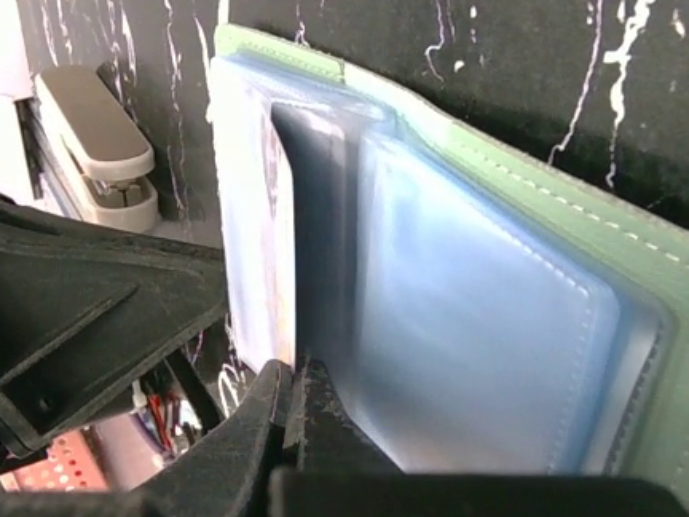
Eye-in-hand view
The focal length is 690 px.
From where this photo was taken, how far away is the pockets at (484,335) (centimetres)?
11.5 centimetres
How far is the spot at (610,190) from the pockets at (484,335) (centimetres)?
3.1 centimetres
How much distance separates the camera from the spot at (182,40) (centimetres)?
23.3 centimetres
